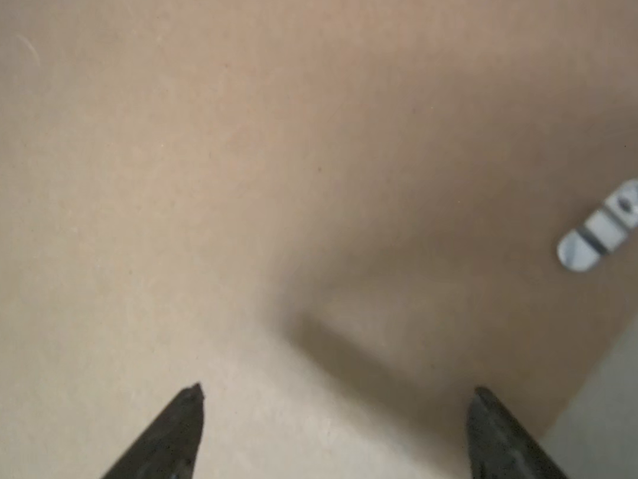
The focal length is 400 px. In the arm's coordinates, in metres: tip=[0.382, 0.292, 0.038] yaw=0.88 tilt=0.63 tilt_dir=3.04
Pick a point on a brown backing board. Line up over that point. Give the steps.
Brown backing board: pixel (276, 86)
Going straight down, the gripper lands at: (356, 382)
Offset right in the image ≈ -0.024 m
Offset up in the image ≈ 0.080 m
Image right, in the arm's axes = (cos(yaw), sin(yaw)) = (cos(0.88), sin(0.88)) = (0.637, 0.771)
Image up, in the arm's axes = (-sin(yaw), cos(yaw)) = (-0.771, 0.637)
Move = offset right · image right + offset up · image up = -0.024 · (0.637, 0.771) + 0.080 · (-0.771, 0.637) = (-0.077, 0.032) m
New position = tip + move = (0.382, 0.292) + (-0.077, 0.032) = (0.305, 0.324) m
Length of the move = √((-0.077)² + 0.032²) = 0.083 m
Lined up already (within 0.02 m)? 0.083 ≥ 0.02, so no
